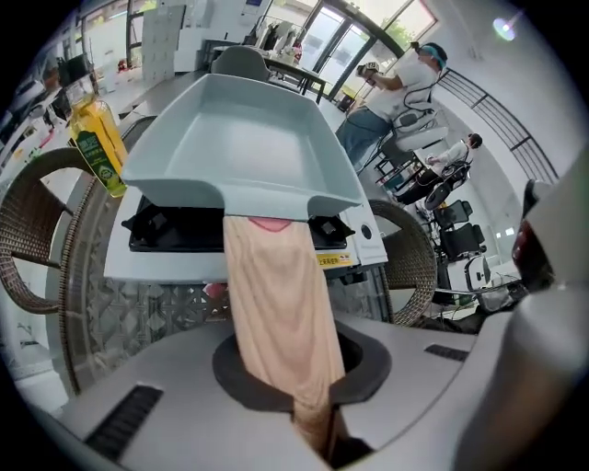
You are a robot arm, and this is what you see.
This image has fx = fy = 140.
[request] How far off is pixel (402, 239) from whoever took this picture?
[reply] Pixel (402, 239) lies at roughly 22.5in from the camera.
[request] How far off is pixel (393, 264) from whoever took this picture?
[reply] Pixel (393, 264) lies at roughly 23.5in from the camera.
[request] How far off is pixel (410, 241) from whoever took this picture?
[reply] Pixel (410, 241) lies at roughly 21.3in from the camera.
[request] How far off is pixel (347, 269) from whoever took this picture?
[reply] Pixel (347, 269) lies at roughly 6.2in from the camera.
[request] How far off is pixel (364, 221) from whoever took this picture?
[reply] Pixel (364, 221) lies at roughly 7.8in from the camera.
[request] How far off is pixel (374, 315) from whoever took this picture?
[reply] Pixel (374, 315) lies at roughly 10.6in from the camera.
